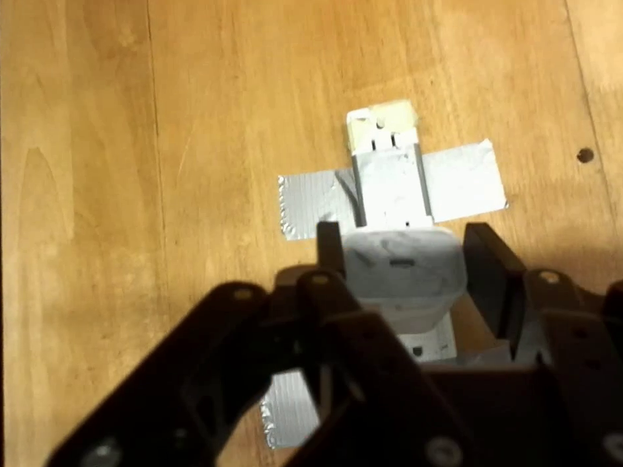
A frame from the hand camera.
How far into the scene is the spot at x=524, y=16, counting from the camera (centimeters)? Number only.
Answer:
32.5
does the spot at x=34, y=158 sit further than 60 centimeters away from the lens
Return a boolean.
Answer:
false
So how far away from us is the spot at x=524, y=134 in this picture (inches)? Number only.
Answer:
12.4
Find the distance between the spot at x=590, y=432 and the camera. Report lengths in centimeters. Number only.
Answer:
7.2
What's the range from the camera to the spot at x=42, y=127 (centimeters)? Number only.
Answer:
41.9
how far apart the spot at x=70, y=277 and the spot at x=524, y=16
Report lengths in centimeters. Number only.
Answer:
38.8
